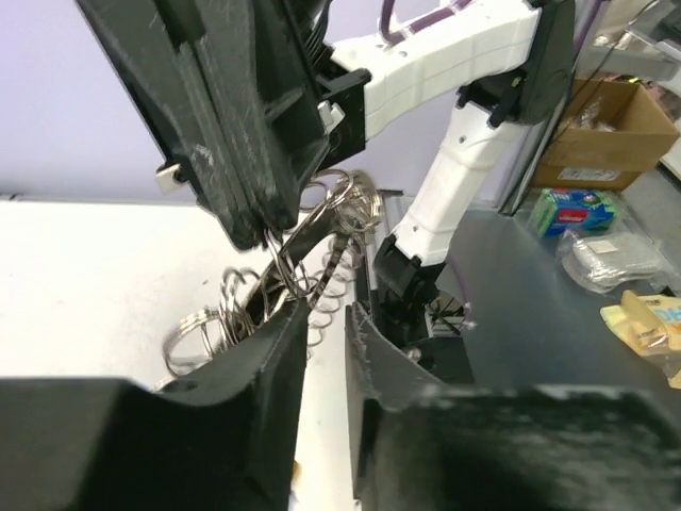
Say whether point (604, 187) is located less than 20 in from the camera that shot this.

No

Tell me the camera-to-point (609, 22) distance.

~24.4 in

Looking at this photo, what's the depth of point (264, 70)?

~5.9 in

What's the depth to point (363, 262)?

~29.0 in

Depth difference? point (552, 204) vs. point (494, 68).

~16.2 in

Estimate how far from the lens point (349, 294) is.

~27.0 in

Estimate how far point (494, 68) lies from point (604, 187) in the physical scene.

~28.9 in

